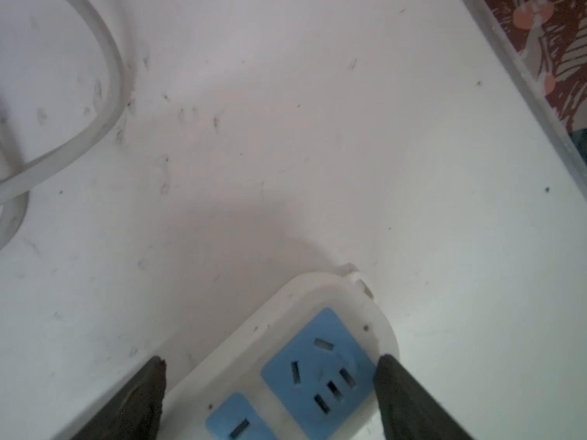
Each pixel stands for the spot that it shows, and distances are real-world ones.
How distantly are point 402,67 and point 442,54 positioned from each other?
2.4cm

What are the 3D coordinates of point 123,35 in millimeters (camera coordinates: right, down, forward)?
(-75, -76, 109)

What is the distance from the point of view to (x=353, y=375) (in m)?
0.091

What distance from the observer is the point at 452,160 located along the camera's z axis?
0.455ft

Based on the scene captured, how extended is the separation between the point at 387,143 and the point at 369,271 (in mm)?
58

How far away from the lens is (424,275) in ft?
0.432

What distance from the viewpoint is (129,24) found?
0.109m

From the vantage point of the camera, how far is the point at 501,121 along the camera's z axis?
14.6 centimetres

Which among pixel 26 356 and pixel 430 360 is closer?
pixel 26 356

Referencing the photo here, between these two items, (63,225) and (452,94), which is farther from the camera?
(452,94)

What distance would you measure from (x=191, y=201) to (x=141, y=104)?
45 mm

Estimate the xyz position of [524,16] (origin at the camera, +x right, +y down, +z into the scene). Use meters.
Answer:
(0.131, -0.109, 0.161)

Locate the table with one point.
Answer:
[264,152]

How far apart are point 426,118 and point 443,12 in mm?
56

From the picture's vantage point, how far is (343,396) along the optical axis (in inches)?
3.54

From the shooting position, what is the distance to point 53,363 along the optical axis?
0.317ft

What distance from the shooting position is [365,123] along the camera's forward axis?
0.130 meters
